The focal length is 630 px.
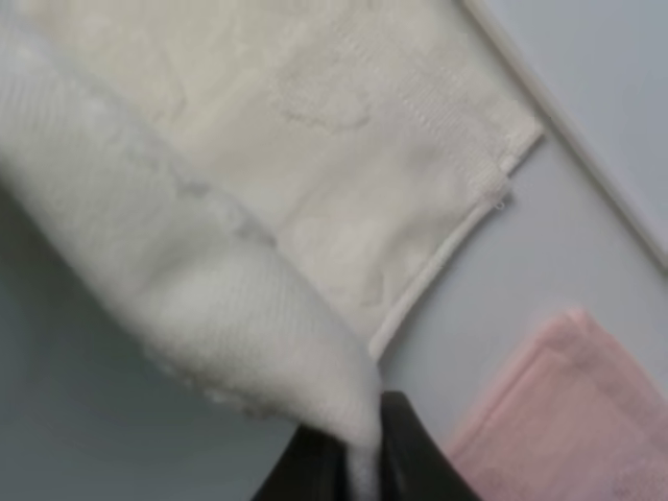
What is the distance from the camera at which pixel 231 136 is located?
20.2 centimetres

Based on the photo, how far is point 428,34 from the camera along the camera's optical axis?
0.22 metres

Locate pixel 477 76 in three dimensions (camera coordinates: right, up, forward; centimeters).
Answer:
(5.2, 6.4, 22.8)

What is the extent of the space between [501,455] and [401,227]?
0.10m

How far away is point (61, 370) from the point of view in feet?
0.65

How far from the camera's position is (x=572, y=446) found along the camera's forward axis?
0.805 feet

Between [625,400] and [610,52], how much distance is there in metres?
0.14

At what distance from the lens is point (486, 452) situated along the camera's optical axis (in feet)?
0.78

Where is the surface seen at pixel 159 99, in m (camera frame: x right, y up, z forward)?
(-0.054, 0.048, 0.196)

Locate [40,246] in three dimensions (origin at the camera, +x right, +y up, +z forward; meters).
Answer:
(-0.089, 0.003, 0.193)

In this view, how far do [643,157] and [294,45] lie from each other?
14.4 centimetres

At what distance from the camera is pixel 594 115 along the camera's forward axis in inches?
9.55

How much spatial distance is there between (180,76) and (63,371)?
0.324ft

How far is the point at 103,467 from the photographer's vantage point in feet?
0.66

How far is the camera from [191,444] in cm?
20.7

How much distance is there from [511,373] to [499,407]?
14mm

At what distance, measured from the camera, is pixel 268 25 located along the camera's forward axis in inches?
8.05
